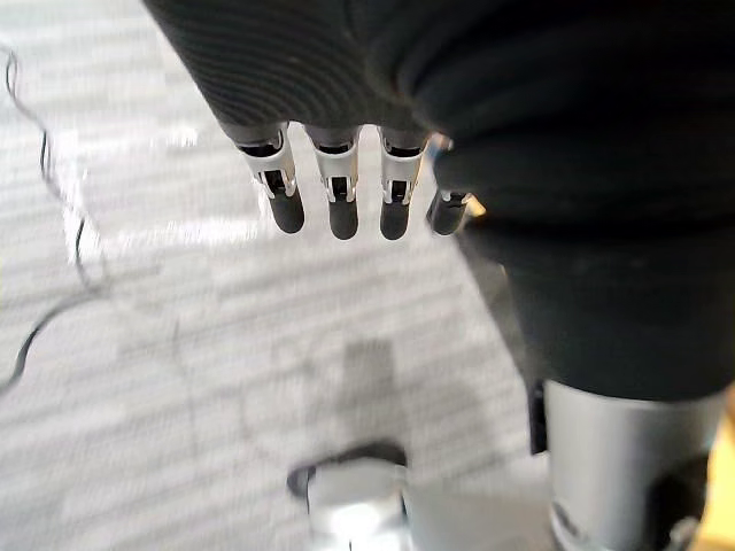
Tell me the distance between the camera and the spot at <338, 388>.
0.59 metres
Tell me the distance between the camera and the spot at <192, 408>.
0.56 metres
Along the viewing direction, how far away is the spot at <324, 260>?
0.67 metres
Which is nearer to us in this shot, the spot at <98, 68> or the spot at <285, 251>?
the spot at <285, 251>
